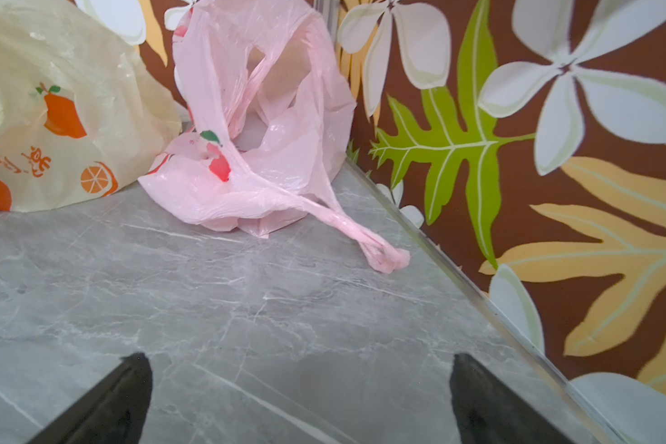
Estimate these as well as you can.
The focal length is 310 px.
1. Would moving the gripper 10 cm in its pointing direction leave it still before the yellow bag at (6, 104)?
Yes
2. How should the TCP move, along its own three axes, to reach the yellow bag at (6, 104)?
The gripper should go 208 mm left, 46 mm up and 155 mm forward.
